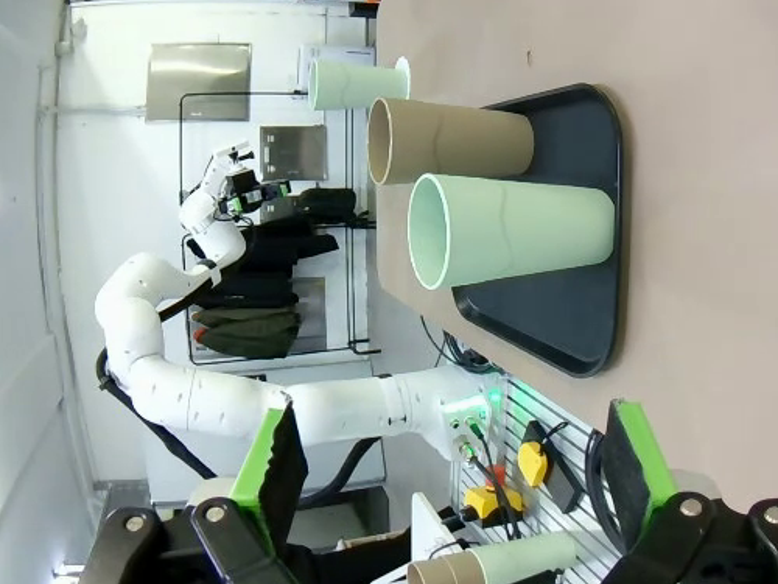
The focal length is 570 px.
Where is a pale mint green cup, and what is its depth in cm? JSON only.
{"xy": [475, 228], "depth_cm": 39.2}
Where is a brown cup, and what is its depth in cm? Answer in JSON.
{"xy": [416, 137], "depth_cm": 50.8}
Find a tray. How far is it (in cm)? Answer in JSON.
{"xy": [557, 316], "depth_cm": 54.8}
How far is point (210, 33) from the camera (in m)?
3.777
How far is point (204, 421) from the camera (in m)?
0.854
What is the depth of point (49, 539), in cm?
266.7
